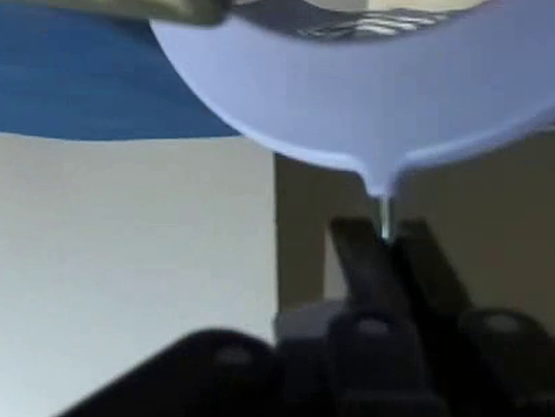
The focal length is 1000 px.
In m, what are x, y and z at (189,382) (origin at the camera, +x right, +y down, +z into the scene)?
(-0.010, 0.020, 0.114)

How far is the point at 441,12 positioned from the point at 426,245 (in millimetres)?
354

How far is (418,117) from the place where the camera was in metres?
0.144

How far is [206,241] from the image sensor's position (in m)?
1.044

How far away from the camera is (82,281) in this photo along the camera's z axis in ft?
3.414

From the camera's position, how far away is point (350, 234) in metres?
0.162

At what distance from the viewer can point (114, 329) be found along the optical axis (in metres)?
1.042

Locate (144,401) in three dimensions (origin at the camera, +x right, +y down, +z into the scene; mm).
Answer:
(-15, 21, 110)

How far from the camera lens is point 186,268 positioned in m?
1.043

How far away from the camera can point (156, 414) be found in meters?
0.108

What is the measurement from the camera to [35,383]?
104.3cm

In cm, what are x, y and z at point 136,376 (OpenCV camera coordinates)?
(-1.6, 1.9, 11.5)

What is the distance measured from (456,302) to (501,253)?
1902 millimetres

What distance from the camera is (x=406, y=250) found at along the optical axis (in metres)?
0.154
